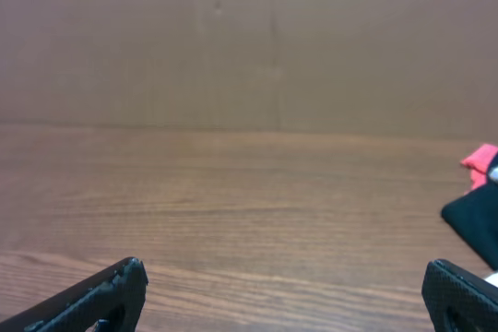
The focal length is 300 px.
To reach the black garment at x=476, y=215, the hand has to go right.
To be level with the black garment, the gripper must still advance 23.3 centimeters.
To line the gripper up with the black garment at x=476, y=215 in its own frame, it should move 23.2 centimeters to the right and 13.5 centimeters down.
